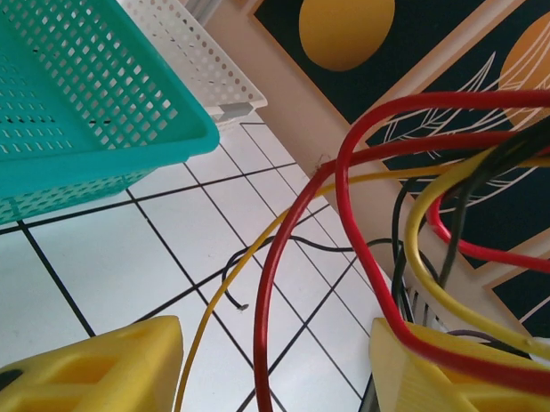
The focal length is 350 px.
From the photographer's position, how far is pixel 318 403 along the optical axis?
332mm

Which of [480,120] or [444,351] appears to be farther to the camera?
[480,120]

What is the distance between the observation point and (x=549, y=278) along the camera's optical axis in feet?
1.92

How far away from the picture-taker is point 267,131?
0.67 metres

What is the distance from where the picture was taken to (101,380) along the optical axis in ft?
0.20

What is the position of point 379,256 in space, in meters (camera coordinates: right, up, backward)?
(0.209, -0.101, -0.705)

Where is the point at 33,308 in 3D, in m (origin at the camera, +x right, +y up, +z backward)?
(-0.152, -0.064, -0.217)

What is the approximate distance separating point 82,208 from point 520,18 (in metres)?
0.66

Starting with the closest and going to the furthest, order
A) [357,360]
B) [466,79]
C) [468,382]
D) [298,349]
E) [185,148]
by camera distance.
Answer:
[468,382] < [185,148] < [298,349] < [357,360] < [466,79]

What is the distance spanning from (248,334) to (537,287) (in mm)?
543

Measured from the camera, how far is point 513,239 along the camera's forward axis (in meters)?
0.60

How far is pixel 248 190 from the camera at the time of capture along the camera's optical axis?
0.49 meters

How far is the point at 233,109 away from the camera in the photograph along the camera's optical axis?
1.351 ft

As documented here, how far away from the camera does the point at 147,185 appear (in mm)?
355

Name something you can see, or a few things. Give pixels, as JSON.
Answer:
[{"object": "red cable", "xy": [268, 284]}]

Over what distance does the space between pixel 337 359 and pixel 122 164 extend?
0.32 meters

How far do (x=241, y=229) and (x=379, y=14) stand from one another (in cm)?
47.8

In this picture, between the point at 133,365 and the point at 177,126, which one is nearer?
the point at 133,365
